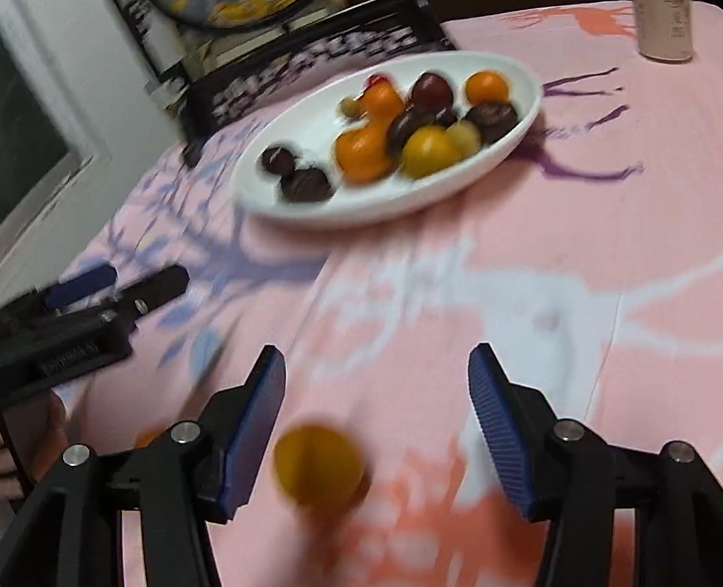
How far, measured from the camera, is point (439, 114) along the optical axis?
0.851 feet

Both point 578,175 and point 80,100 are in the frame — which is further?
point 80,100

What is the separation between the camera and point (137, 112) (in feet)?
3.88

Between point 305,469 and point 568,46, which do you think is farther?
point 568,46

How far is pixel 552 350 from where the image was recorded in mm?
157

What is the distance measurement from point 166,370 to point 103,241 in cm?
32.1

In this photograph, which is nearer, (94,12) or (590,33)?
(590,33)

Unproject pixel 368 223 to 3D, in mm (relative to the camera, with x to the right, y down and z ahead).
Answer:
(4, -45, 258)

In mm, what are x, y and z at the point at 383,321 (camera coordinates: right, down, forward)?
(11, 14, 204)

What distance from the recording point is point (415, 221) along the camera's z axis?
0.24 meters

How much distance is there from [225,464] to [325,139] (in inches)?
13.25

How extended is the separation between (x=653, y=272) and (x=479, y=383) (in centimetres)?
11.7

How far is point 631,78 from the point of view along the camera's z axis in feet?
0.84

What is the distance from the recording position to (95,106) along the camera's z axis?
1.04 meters

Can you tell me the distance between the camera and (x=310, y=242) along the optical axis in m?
0.27

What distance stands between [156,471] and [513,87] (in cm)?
32.8

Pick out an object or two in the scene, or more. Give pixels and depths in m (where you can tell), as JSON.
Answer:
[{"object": "white oval plate", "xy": [268, 197]}, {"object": "blurred yellow-orange fruit", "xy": [319, 468], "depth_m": 0.137}, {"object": "pale drink can", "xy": [661, 17], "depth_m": 0.224}]

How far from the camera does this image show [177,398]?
223 mm
